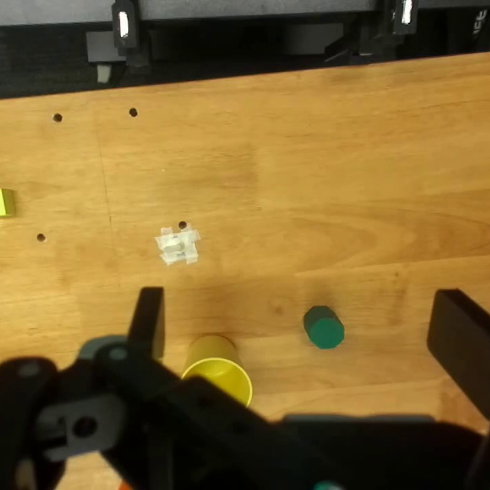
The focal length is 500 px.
If this image were projected onto a see-through screen, is the short green block located at (324, 331) on the right or left for viewers behind the screen?
left
Is it true that the short green block located at (324, 331) is anywhere but the left half of the image?
yes
